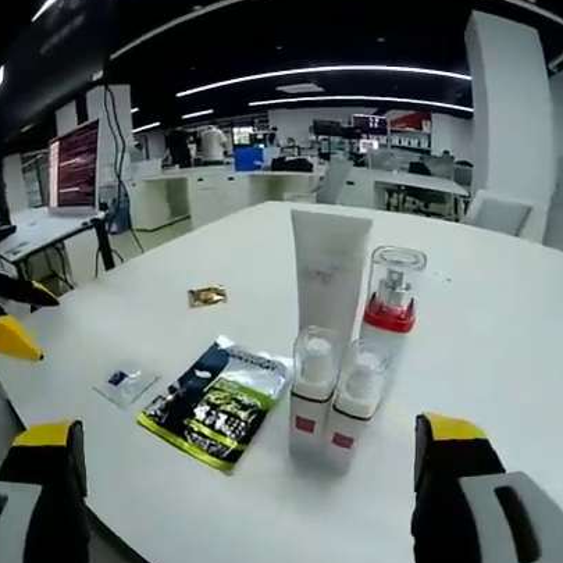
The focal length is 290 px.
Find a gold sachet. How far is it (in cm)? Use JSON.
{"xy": [207, 295], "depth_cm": 50.6}
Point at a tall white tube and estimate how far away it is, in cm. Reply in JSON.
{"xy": [330, 271], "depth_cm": 21.0}
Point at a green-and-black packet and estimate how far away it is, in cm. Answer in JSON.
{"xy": [218, 405], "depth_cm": 28.4}
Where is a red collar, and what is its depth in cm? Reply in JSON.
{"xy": [392, 306], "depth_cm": 18.3}
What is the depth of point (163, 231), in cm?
368.0
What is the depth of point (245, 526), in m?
0.171
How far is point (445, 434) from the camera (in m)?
0.074
